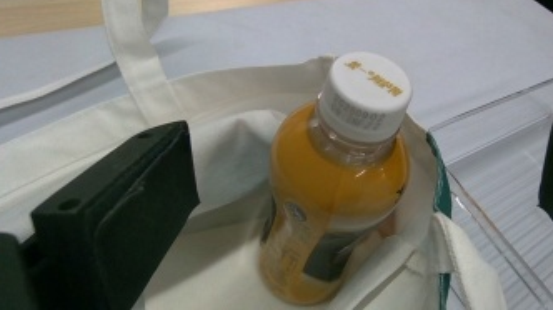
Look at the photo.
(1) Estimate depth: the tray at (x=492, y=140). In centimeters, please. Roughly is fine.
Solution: 35 cm
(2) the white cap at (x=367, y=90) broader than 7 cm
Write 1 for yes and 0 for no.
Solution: 0
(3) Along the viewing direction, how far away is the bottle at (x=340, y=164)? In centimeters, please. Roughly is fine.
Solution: 13 cm
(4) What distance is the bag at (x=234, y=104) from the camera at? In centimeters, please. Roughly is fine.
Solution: 24 cm
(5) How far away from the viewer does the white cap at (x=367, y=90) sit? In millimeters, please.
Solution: 117 mm
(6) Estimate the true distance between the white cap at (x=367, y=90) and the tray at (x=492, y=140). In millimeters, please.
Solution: 282 mm
